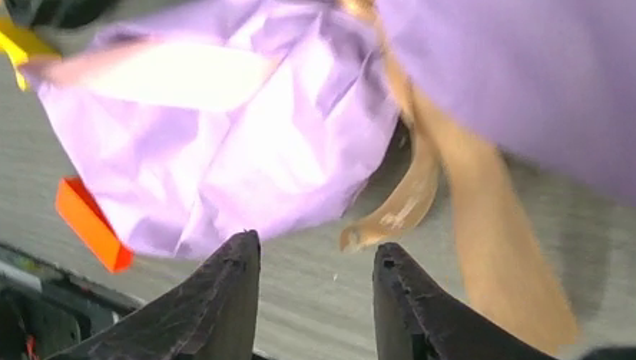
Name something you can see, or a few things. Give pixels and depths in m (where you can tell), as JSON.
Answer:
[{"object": "orange block", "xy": [90, 224]}, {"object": "bouquet", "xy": [288, 126], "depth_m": 0.230}]

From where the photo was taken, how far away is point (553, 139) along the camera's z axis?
13.9cm

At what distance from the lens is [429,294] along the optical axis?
0.107 metres

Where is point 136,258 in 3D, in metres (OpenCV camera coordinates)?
(-0.121, 0.053, 0.413)

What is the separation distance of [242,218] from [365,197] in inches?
2.28

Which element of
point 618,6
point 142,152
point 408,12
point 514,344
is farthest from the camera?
point 142,152

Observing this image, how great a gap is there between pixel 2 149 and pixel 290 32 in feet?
1.262

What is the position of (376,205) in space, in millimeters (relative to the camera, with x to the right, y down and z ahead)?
(27, 12, 284)

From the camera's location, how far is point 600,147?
0.408ft

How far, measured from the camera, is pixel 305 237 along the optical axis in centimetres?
31.4

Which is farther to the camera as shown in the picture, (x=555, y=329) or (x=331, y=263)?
(x=331, y=263)

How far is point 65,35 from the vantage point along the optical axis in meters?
0.430

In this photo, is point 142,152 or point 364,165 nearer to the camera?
point 364,165

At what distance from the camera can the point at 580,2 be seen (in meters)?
0.118

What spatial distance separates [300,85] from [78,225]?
10.58 inches

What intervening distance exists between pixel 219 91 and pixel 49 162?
27.7 cm

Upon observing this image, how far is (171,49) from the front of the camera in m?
0.250

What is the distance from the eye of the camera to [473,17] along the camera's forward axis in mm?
156
